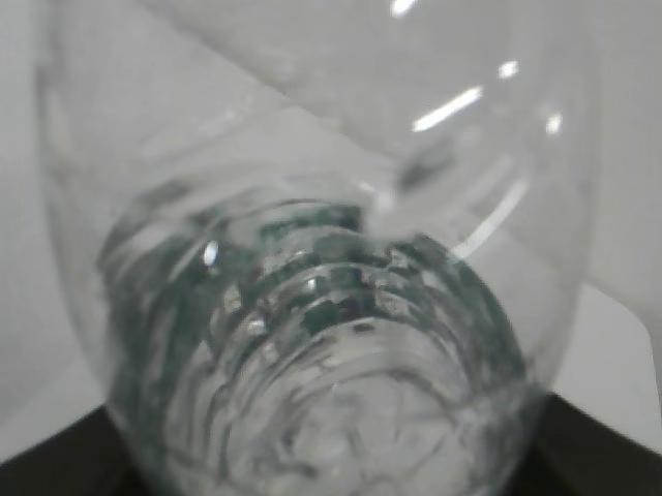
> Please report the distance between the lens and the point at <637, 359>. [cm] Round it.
Approximately 50 cm
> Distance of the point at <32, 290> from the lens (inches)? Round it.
Approximately 11 in
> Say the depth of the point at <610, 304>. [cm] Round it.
Approximately 55 cm
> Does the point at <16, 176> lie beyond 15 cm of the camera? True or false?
True
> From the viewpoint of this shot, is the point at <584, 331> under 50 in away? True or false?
True
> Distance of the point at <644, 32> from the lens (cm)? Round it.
Approximately 40 cm
